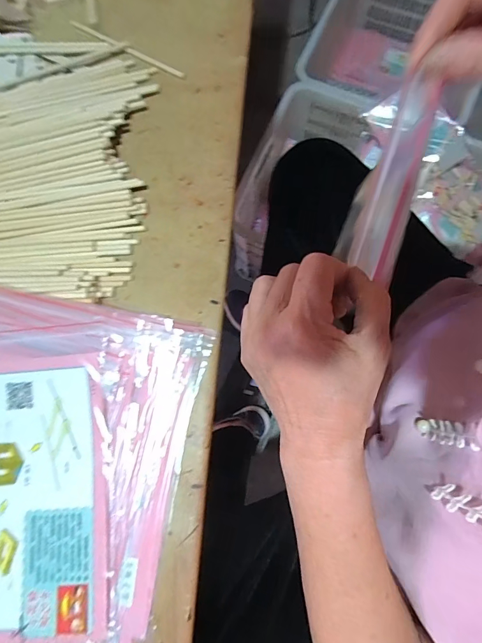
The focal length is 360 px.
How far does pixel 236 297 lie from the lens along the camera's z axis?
34.08 inches

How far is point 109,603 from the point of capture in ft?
0.898

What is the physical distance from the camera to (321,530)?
0.716 feet

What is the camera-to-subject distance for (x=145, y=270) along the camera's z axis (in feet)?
1.096

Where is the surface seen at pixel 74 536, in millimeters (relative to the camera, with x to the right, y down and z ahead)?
(-131, 168, 282)

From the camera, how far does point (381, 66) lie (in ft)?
3.715

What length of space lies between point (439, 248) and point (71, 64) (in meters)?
0.495

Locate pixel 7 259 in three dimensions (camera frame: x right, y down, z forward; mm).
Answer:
(-212, -56, 326)

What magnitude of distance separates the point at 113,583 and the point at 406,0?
144.6 centimetres

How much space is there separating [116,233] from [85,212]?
0.037 metres

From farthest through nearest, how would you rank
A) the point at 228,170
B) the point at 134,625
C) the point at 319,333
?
the point at 228,170
the point at 134,625
the point at 319,333

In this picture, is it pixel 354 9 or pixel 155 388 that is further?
pixel 354 9

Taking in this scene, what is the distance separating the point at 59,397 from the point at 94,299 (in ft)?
0.287

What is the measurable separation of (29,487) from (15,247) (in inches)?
8.21

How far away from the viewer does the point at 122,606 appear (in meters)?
0.274

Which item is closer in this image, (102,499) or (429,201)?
(102,499)

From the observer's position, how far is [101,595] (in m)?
0.274

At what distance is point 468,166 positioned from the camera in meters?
0.830

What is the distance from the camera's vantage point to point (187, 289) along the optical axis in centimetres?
32.8

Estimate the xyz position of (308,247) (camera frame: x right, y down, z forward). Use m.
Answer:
(0.106, -0.116, 0.561)

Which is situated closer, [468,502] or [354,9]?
[468,502]

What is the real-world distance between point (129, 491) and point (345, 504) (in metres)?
0.172

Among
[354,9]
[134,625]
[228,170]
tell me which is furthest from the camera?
[354,9]
